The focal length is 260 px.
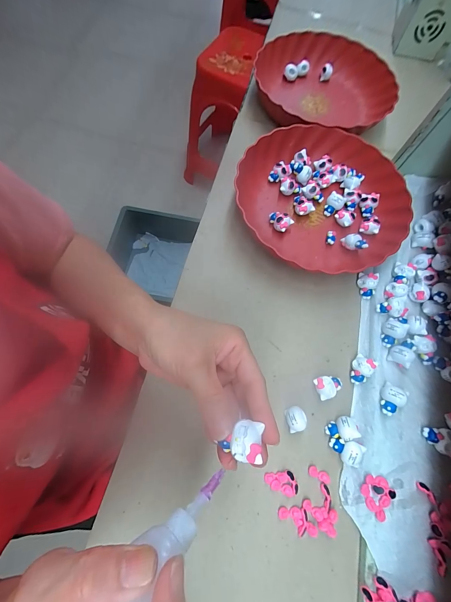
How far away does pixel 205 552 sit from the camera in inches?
10.28

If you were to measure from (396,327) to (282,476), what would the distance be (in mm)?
220

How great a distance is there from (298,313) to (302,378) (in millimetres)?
86

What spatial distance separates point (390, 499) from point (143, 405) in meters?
0.28

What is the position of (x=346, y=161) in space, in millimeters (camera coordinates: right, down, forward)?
(195, -225, 422)

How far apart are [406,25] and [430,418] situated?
0.72m

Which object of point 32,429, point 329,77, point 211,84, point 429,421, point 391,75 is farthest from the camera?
point 211,84

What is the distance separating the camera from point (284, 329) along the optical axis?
0.35m

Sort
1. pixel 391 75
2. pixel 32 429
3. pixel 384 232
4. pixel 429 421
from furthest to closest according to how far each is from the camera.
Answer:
pixel 391 75
pixel 384 232
pixel 429 421
pixel 32 429

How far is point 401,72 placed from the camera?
0.53 metres

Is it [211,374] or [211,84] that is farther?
[211,84]

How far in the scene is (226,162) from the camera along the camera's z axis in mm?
418

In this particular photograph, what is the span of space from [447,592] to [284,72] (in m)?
0.76

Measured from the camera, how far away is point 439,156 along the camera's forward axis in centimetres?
37.7

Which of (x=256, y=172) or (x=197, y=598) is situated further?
(x=256, y=172)

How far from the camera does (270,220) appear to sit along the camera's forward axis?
394mm

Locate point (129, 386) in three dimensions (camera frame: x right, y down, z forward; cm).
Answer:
(-13.1, 11.7, 35.7)

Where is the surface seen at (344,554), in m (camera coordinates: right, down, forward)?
(0.123, 0.261, 0.270)

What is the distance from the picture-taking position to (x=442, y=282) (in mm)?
338

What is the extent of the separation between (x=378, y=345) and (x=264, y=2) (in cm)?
189.6

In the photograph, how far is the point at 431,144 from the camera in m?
0.37

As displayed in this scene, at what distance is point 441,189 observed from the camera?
39.6 cm

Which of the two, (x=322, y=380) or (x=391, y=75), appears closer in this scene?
(x=322, y=380)
